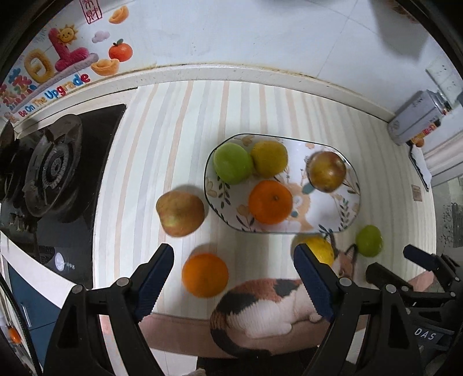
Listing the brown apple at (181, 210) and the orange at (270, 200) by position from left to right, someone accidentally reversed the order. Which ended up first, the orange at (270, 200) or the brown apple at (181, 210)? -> the orange
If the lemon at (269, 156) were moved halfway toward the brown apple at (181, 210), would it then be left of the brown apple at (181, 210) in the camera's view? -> no
